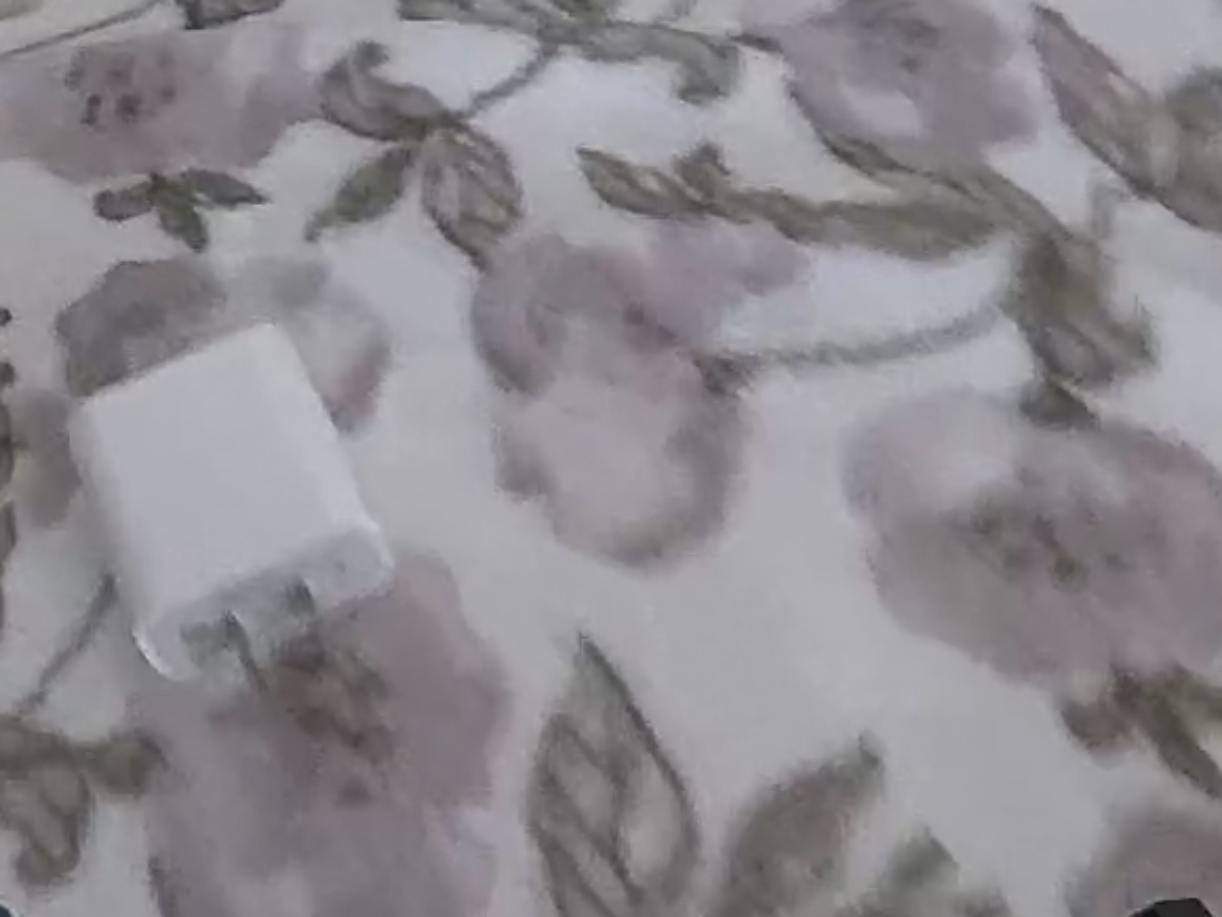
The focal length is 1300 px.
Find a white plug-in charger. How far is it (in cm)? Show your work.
Location: (220, 477)
Opposite edges: (160, 366), (283, 641)
Apparent size = √((283 − 160)² + (641 − 366)²) = 301 px
Actual size ≈ 4.9 cm
Distance from the camera = focal length × actual size / apparent size = 1300 × 4.9 / 301 = 21.2 cm
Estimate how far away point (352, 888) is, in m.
0.190
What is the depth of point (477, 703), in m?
0.203
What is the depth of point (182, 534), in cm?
19.1
